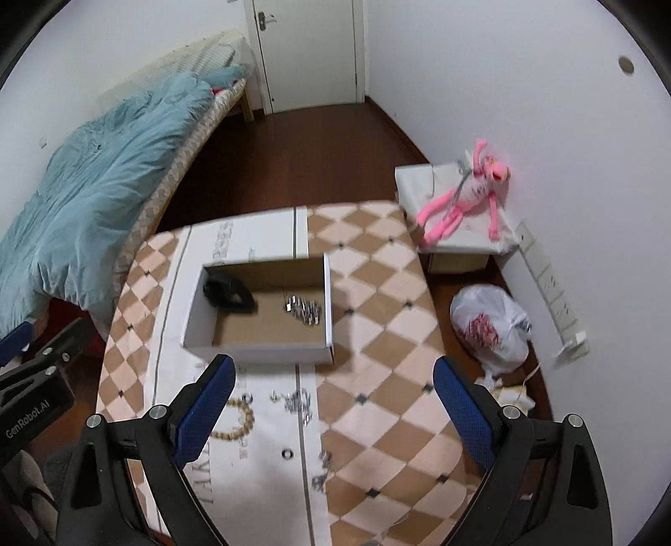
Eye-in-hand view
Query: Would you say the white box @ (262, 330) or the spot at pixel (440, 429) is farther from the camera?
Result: the white box @ (262, 330)
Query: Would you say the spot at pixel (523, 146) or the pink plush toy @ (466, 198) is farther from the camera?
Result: the pink plush toy @ (466, 198)
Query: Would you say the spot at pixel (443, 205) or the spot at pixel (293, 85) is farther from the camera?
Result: the spot at pixel (293, 85)
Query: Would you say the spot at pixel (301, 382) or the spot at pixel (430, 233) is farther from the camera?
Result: the spot at pixel (430, 233)
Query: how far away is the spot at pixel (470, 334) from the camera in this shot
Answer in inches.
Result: roughly 24.9 inches
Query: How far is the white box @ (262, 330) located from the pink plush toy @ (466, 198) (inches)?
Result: roughly 29.2 inches
